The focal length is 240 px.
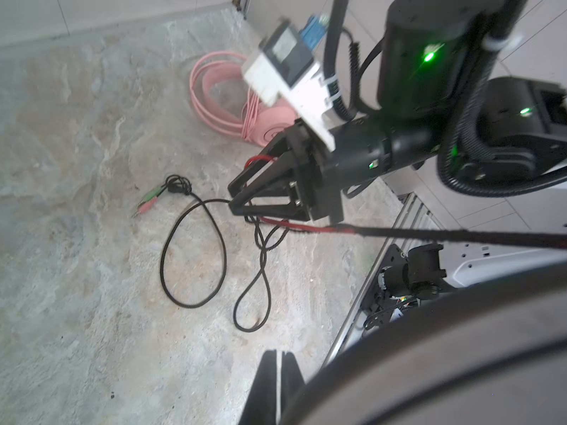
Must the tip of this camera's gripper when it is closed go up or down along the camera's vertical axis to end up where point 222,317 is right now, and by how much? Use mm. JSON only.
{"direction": "down", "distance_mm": 104}

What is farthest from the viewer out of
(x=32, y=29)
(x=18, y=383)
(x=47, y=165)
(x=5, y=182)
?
(x=32, y=29)

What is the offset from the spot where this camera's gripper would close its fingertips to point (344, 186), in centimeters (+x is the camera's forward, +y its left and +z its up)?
(13.4, -6.0, 7.8)

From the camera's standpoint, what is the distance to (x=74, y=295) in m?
0.304

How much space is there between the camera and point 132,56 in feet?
1.580

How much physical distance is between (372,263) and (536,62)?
467mm

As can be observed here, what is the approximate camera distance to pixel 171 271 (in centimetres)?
36.8

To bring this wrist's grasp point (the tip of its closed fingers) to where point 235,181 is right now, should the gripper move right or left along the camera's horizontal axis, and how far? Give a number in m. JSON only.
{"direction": "left", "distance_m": 0.048}

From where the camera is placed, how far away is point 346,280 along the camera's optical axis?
514 millimetres

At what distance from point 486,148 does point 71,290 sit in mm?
478

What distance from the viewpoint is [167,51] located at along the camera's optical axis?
0.525m

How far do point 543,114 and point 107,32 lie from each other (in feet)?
2.189

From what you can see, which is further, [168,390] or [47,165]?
[47,165]

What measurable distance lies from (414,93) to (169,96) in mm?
467

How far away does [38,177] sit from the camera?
1.100ft

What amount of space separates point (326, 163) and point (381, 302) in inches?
16.88

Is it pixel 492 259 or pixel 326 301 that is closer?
pixel 492 259

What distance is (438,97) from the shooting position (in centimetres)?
18.2

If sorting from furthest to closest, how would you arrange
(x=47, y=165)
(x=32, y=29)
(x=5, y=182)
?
(x=32, y=29)
(x=47, y=165)
(x=5, y=182)

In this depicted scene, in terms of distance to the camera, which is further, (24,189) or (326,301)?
(326,301)

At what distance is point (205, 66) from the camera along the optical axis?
0.521 meters

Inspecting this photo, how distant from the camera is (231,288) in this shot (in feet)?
1.310

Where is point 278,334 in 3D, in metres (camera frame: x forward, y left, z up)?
(0.406, 0.009, -0.200)

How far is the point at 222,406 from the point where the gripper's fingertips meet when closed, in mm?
329

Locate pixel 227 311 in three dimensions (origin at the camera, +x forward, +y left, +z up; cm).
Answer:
(38.3, 9.3, -15.4)

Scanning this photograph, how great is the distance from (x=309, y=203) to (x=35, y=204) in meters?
0.383

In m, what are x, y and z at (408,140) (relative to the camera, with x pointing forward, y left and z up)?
(0.216, -0.109, 0.059)
